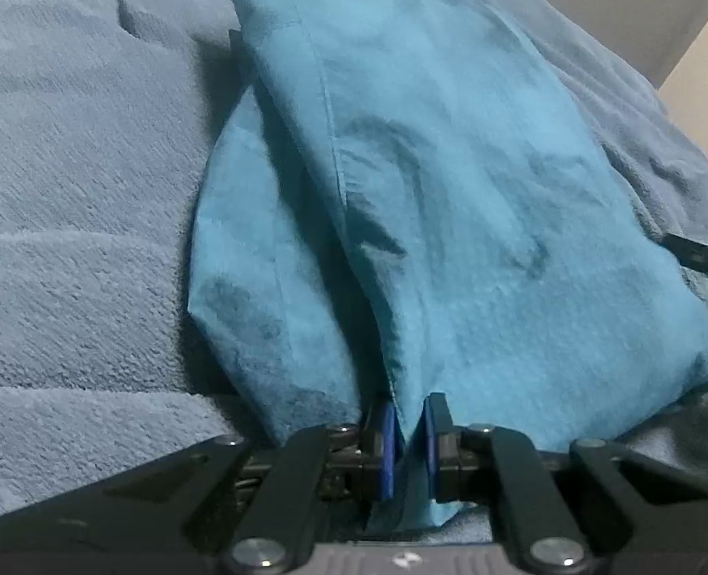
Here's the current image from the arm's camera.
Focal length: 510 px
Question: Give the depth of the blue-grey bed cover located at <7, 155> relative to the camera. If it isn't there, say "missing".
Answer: I'd estimate 0.197 metres.

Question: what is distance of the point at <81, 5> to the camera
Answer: I'd say 0.310 metres.

